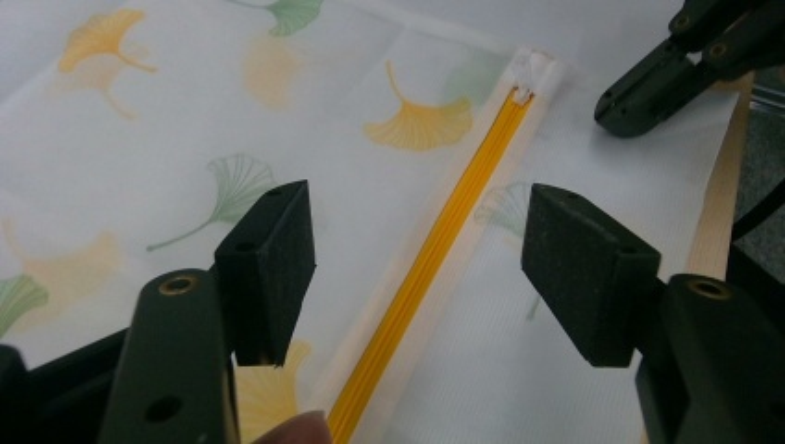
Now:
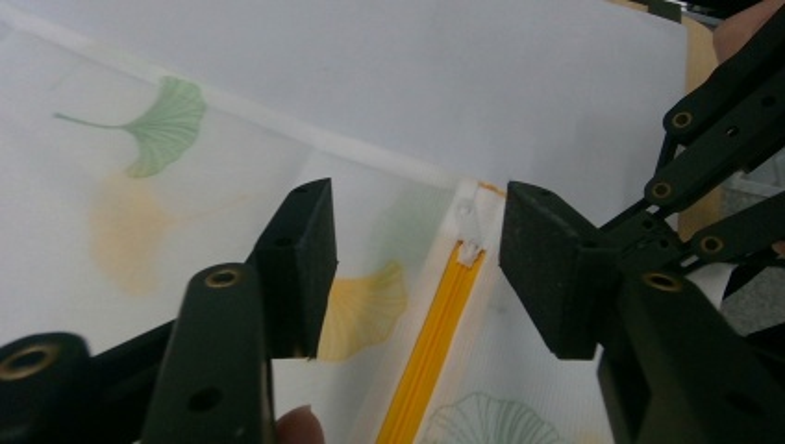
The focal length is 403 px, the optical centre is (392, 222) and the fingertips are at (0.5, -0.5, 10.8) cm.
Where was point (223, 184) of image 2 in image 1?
[336, 45]
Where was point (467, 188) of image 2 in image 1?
[523, 50]
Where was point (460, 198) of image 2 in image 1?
[518, 56]
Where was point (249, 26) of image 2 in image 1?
out of view
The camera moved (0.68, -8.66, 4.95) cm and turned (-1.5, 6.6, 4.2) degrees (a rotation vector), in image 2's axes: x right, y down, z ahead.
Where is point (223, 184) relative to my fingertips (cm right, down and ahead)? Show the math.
Same point in image 1: (336, 45)
Lens distortion: small
Without the rotation = (336, 45) rotated by (1.5, -6.6, -4.2) degrees = (273, 34)
Parallax in y = 34 - 184 = -150 px
Pixels from centre = 34 - 222 = -188 px
Depth = (focal length × move down - pixels from centre × move ahead) / parallax = (403 × (-8.66) - (-188) × 4.95) / (-150) = (-3489.98 - (-930.6)) / (-150) = -2559.38 / (-150) = 17.1 cm
Right of the camera = (x - centre x) × depth / focal length = (223 - 392) × 17.1 / 403 = -7.2 cm
Down from the camera = (y - centre y) × depth / focal length = (184 - 222) × 17.1 / 403 = -1.6 cm
Offset = (right, down, depth) - fingertips = (-7.2, -1.6, 17.1) - (0.5, -0.5, 10.8) = (-7.7, -1.1, 6.3) cm
Is that point where the fingertips would close? no
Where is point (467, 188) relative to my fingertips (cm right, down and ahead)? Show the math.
Same point in image 1: (523, 50)
Lens distortion: small
Without the rotation = (523, 50) rotated by (1.5, -6.6, -4.2) degrees = (462, 35)
Parallax in y = 35 - 188 = -153 px
Pixels from centre = 35 - 222 = -187 px
Depth = (focal length × move down - pixels from centre × move ahead) / parallax = (403 × (-8.66) - (-187) × 4.95) / (-153) = (-3489.98 - (-925.65)) / (-153) = -2564.33 / (-153) = 16.8 cm
Right of the camera = (x - centre x) × depth / focal length = (467 - 392) × 16.8 / 403 = 3.1 cm
Down from the camera = (y - centre y) × depth / focal length = (188 - 222) × 16.8 / 403 = -1.4 cm
Offset = (right, down, depth) - fingertips = (3.1, -1.4, 16.8) - (0.5, -0.5, 10.8) = (2.6, -0.9, 6.0) cm
Is that point where the fingertips would close? no
